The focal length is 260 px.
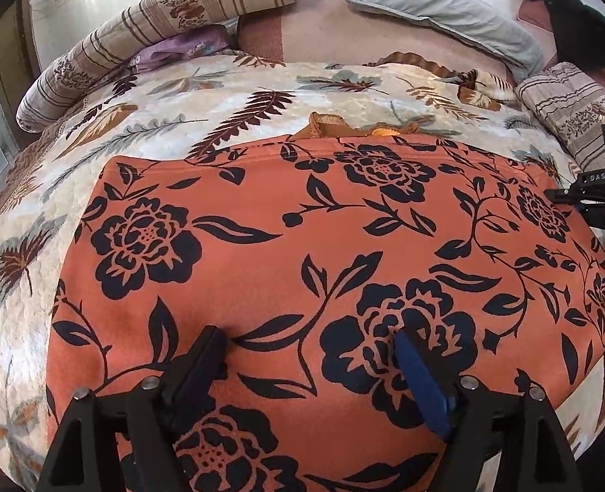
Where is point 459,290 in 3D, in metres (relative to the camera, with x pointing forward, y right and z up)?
(0.117, 0.081, -0.022)

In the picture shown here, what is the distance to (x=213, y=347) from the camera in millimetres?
93

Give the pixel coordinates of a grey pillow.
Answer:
[436,9]

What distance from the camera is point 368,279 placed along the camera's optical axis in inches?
4.87

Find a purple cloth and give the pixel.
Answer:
(180,47)

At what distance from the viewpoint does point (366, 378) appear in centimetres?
9.4

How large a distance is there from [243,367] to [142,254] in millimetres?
84

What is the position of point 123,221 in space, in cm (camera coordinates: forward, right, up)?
(14.3, -11.7, 1.8)

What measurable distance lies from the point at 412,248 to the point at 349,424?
3.82 inches

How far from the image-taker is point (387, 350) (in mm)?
100

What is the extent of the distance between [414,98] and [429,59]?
22.5 centimetres

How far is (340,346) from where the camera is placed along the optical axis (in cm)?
10.3

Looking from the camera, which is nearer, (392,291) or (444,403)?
(444,403)

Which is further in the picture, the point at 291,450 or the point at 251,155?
the point at 251,155

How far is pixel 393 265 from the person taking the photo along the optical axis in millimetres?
129

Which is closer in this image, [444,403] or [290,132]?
[444,403]

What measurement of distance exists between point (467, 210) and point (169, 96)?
1.469 ft

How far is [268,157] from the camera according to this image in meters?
0.192

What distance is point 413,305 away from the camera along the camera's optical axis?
11.3 centimetres

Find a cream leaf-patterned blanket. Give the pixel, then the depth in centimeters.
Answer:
(146, 128), 28.1 centimeters
